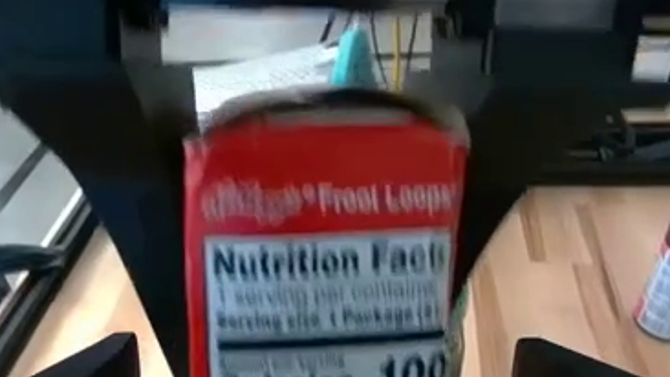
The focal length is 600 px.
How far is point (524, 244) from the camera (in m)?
0.45
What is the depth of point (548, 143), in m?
0.09
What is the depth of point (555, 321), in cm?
39.4
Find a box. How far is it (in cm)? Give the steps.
Position in the image: (323, 343)
Opposite edges: (191, 332), (445, 332)
Apparent size = 445 - 191 = 254 px
Actual size ~ 3.7 cm
Depth = focal length * actual size / apparent size = 600 * 3.7 / 254 = 8.7 cm
